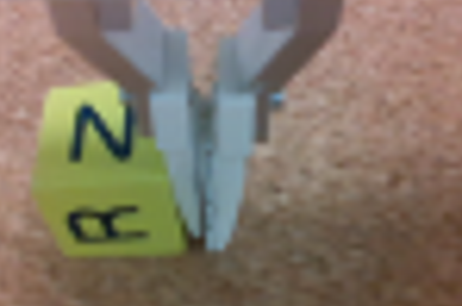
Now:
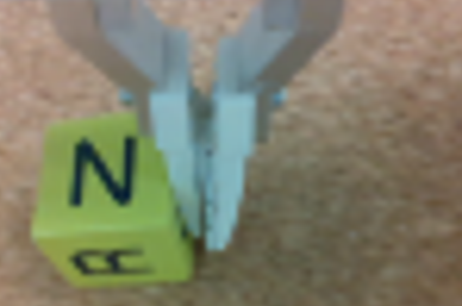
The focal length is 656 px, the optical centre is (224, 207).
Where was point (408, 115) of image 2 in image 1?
out of view
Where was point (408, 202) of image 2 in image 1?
out of view
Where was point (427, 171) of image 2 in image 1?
out of view
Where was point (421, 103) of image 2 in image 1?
out of view
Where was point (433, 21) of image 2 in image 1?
out of view
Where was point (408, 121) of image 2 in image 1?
out of view
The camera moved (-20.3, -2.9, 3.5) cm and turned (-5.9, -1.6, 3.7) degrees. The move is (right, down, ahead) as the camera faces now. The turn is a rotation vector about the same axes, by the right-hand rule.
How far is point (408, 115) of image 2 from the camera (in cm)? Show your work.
In image 1: out of view, so can't triangulate
Depth by eye ≈ 20.1 cm
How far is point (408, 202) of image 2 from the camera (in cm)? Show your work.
In image 1: out of view, so can't triangulate
Depth by eye ≈ 18.7 cm
